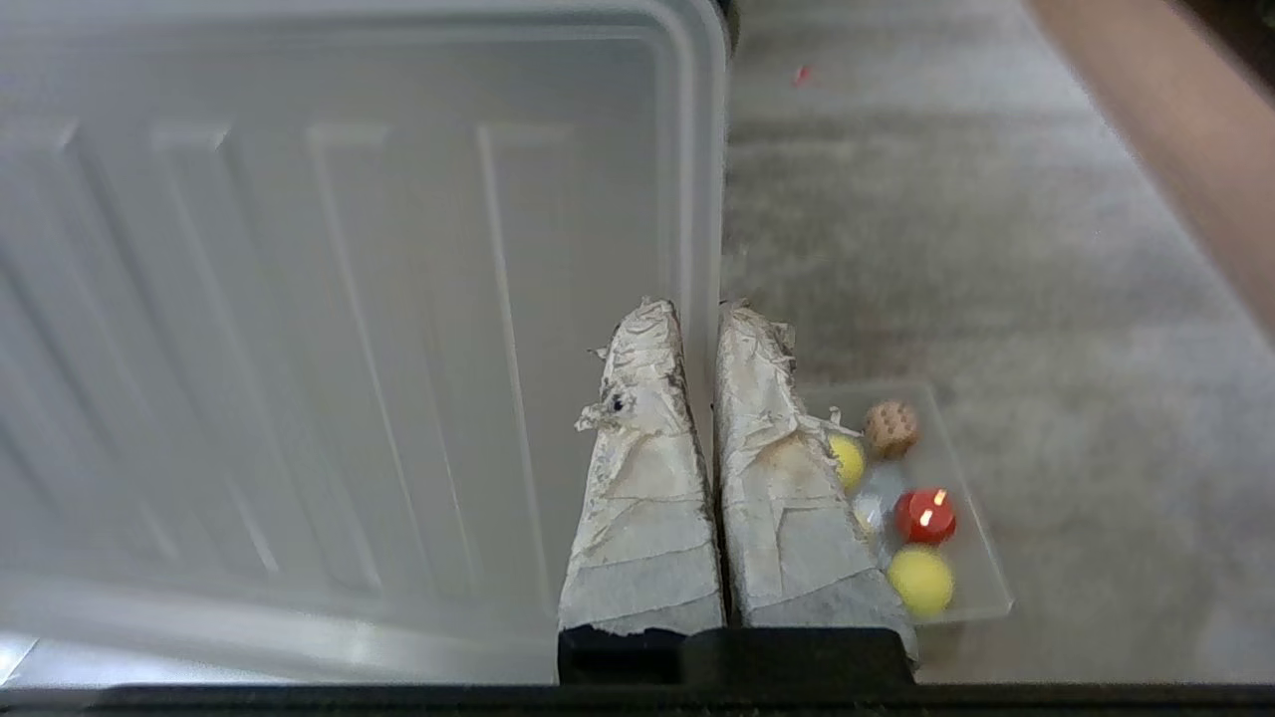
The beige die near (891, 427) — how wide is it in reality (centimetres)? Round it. 6 cm
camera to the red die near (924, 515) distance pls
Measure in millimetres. 686 mm
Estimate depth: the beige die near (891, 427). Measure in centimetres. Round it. 74 cm
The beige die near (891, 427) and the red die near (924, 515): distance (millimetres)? 106 mm
